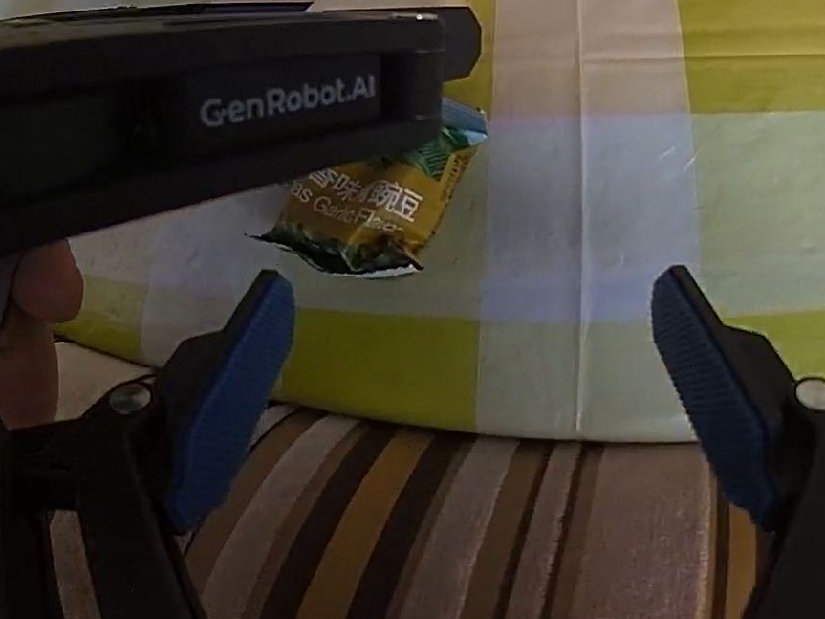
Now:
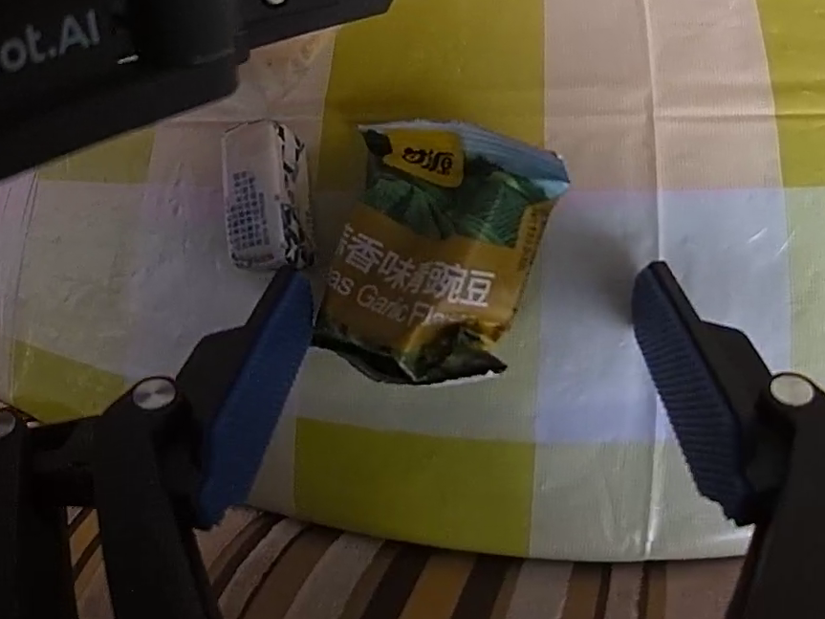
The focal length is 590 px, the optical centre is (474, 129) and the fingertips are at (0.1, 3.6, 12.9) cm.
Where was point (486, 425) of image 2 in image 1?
[434, 304]
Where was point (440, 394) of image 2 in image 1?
[379, 282]
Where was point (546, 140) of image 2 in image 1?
[493, 81]
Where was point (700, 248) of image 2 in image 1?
[617, 161]
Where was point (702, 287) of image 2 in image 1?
[616, 192]
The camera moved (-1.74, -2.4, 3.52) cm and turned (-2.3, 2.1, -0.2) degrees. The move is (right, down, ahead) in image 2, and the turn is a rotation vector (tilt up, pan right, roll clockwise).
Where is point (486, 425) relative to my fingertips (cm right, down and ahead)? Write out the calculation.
Same point in image 1: (434, 304)
Lens distortion: too large to triangulate
Depth ≈ 11.8 cm
Right of the camera ≈ 0.2 cm
Down from the camera ≈ 6.5 cm
From the fingertips = (right, down, depth) - fingertips = (0.2, 6.5, 11.8) - (0.1, 3.6, 12.9) = (0.1, 2.9, -1.1) cm
Would closing now pinch that exact spot? no
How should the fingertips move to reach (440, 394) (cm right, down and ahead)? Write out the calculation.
Same point in image 1: (379, 282)
Lens distortion: too large to triangulate
Depth ≈ 12.1 cm
Right of the camera ≈ -0.8 cm
Down from the camera ≈ 5.9 cm
From the fingertips = (right, down, depth) - fingertips = (-0.8, 5.9, 12.1) - (0.1, 3.6, 12.9) = (-0.9, 2.3, -0.8) cm
Would closing now pinch that exact spot? no
